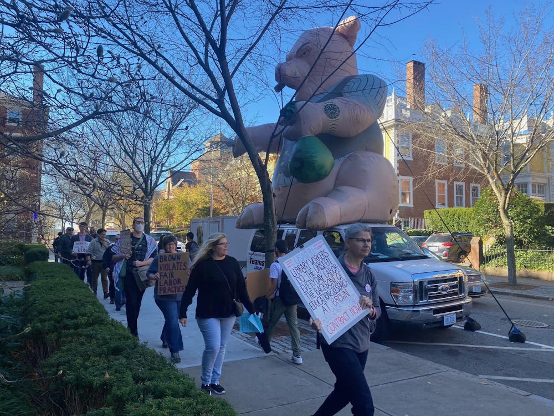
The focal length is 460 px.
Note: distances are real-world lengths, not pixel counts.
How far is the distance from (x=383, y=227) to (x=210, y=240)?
4628 millimetres

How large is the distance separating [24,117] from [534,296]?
1308 cm

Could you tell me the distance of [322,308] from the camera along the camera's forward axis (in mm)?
3357

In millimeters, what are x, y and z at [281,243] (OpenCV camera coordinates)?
(63, 479, 6094)

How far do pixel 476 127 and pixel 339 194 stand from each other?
11.4 m

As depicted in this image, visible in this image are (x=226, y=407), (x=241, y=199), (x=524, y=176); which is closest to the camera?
(x=226, y=407)

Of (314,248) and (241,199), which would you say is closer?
(314,248)

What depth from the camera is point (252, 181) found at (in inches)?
1109

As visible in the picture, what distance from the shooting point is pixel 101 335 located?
418cm

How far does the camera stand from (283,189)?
9914mm

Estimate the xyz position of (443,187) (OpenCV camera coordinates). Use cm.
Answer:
(1162, -141, 3175)

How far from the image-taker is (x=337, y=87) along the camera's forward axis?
9352mm

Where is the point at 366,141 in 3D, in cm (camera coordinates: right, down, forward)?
(196, -145, 998)

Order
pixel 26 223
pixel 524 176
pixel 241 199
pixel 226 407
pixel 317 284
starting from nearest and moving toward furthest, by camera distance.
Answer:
pixel 226 407, pixel 317 284, pixel 26 223, pixel 241 199, pixel 524 176

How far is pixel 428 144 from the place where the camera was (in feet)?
62.4

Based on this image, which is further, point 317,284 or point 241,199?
point 241,199

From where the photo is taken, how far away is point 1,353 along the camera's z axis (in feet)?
17.6

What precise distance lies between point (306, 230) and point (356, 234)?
17.3 ft

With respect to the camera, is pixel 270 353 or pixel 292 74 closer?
pixel 270 353

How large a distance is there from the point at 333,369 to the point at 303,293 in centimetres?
58

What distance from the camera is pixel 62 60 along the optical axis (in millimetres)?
4535

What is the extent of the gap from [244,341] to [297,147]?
3.54 m

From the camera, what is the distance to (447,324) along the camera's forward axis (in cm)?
702
